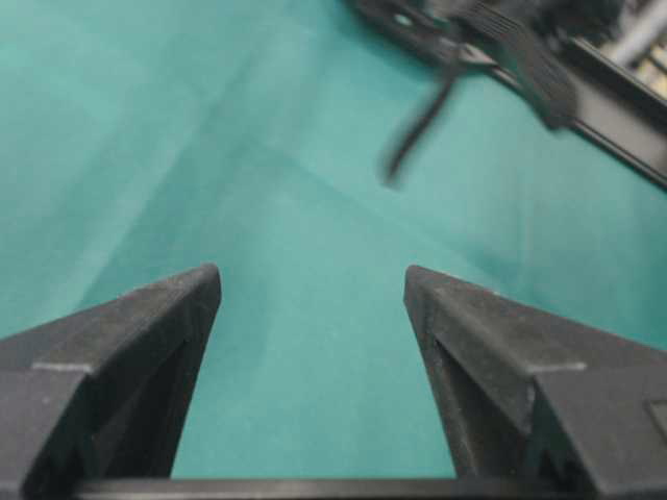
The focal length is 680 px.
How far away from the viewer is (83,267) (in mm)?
324

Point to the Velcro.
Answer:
(417, 130)

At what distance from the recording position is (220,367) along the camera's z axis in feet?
1.083

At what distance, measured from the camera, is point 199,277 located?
0.135 meters

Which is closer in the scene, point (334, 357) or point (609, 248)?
point (334, 357)

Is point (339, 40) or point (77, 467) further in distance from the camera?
point (339, 40)

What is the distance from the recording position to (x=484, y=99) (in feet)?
2.003

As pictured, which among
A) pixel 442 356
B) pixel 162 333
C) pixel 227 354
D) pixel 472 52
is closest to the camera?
pixel 162 333

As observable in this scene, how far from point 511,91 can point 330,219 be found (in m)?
0.311

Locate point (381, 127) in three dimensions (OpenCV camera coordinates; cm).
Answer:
(3.9, -9.9, 50.8)

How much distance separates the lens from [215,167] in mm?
402

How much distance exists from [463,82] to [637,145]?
0.766 feet

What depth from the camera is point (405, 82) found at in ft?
1.838

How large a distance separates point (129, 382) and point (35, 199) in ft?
0.879

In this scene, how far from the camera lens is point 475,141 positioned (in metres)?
0.563

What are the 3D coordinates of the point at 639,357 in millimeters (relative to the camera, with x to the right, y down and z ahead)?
(39, 13, 86)

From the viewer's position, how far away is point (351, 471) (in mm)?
332

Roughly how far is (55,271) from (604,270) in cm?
42.2
